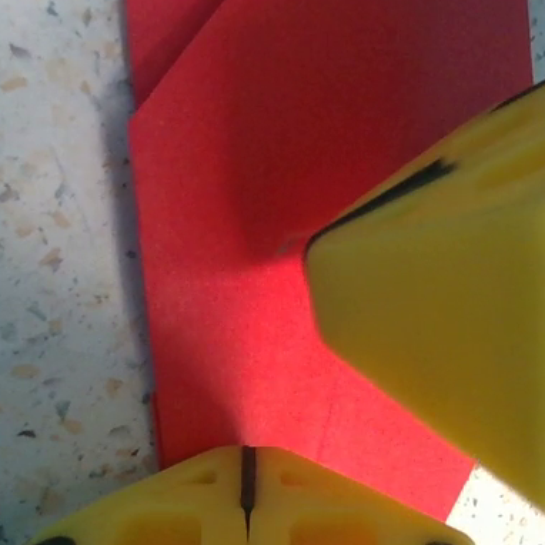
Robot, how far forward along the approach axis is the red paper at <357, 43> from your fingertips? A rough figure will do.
Around 0.04 m to go.
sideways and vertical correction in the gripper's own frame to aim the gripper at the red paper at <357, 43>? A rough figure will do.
Shift 0.02 m to the right and 0.06 m up.
